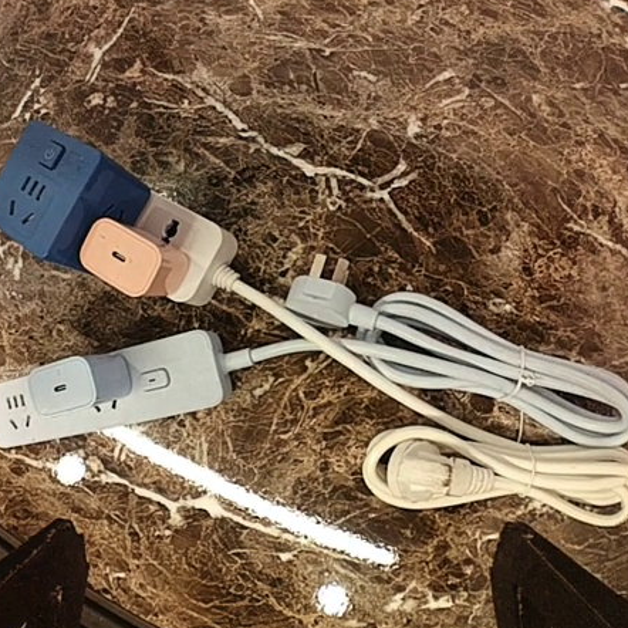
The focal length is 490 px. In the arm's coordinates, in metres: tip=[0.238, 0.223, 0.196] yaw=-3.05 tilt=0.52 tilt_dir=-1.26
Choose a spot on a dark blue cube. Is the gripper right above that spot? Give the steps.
Dark blue cube: at (57, 183)
Spot straight below the gripper: (332, 418)
Gap right in the picture ≈ -0.124 m
Gap up in the picture ≈ 0.121 m
Picture right, in the arm's axes = (cos(yaw), sin(yaw)) = (cos(-3.05), sin(-3.05)) = (-0.996, -0.091)
Picture up, in the arm's axes = (-sin(yaw), cos(yaw)) = (0.091, -0.996)
Move = gap right × picture right + gap up × picture up = -0.124 × (-0.996, -0.091) + 0.121 × (0.091, -0.996) = (0.135, -0.109) m
Goal = tip + move = (0.238, 0.223) + (0.135, -0.109) = (0.373, 0.114) m
Distance to move = √(0.135² + (-0.109)²) = 0.174 m
Lined up (within 0.02 m)? 0.174 ≥ 0.02, so no
